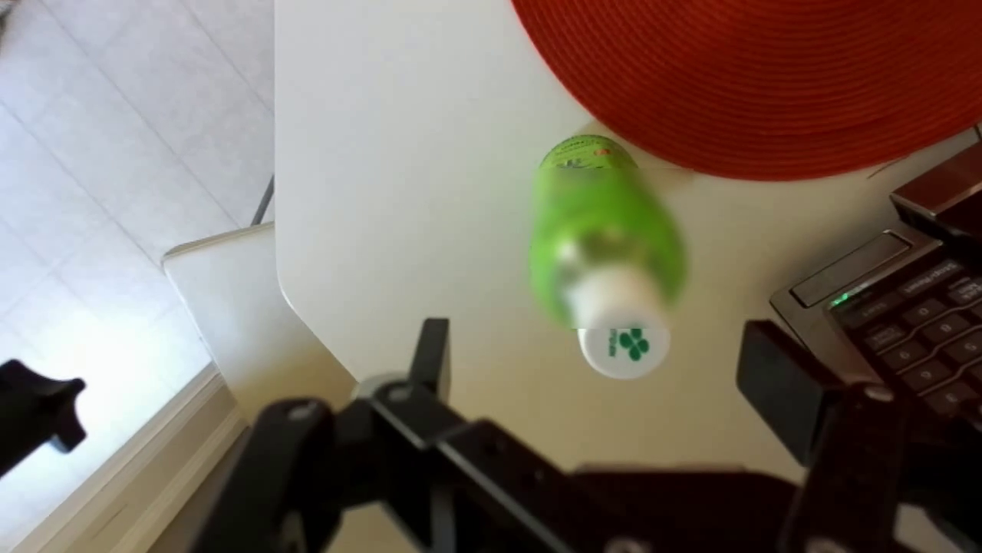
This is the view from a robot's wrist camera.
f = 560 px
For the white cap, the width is 2.7 cm.
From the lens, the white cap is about 17.7 cm away.
